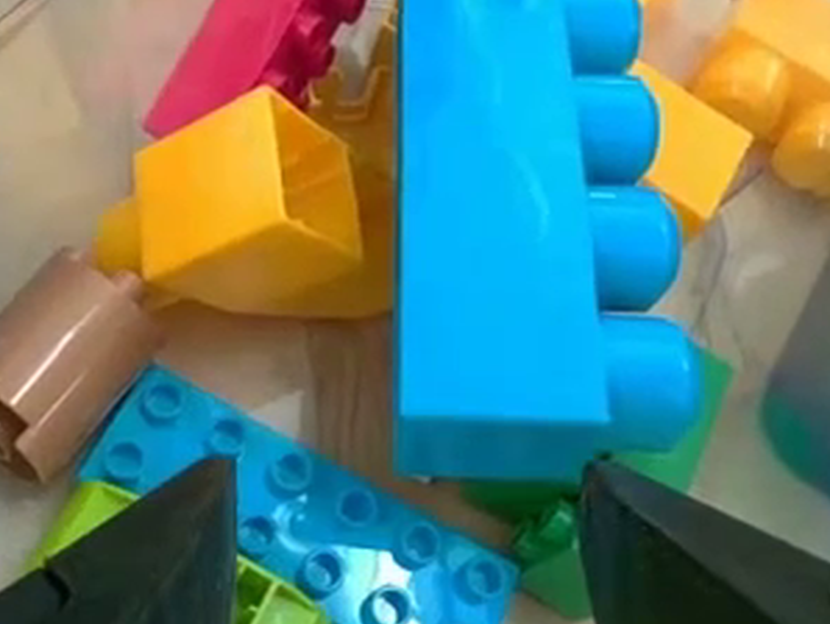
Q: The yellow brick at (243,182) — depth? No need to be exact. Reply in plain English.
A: The distance from the camera to the yellow brick at (243,182) is 19 centimeters.
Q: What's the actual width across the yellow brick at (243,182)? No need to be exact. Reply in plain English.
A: From the image, the width of the yellow brick at (243,182) is estimated at 5 centimeters.
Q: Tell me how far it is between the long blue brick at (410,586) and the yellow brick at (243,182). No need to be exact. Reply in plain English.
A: The long blue brick at (410,586) and the yellow brick at (243,182) sit about 9 centimeters from each other.
